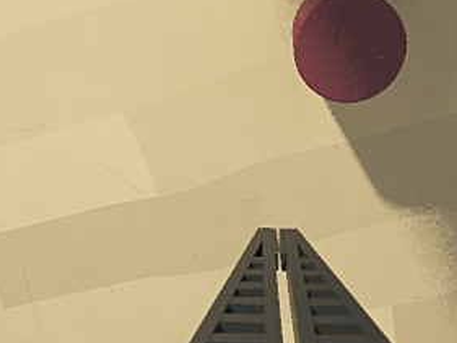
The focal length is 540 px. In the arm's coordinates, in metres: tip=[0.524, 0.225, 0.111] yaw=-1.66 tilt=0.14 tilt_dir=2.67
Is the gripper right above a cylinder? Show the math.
Cylinder: pixel (347, 43)
Where the gripper would land: (280, 136)
Error right in the image ≈ 0.020 m
Error up in the image ≈ 0.048 m
Image right, in the arm's axes = (cos(yaw), sin(yaw)) = (cos(-1.66), sin(-1.66)) = (-0.089, -0.996)
Image up, in the arm's axes = (-sin(yaw), cos(yaw)) = (0.996, -0.089)
Move = error right * image right + error up * image up = 0.020 * (-0.089, -0.996) + 0.048 * (0.996, -0.089) = (0.046, -0.024) m
New position = tip + move = (0.524, 0.225) + (0.046, -0.024) = (0.570, 0.201) m
Distance to move = sqrt(0.046^2 + (-0.024)^2) = 0.052 m
Lined up (within 0.02 m)? 0.052 >= 0.02, so no
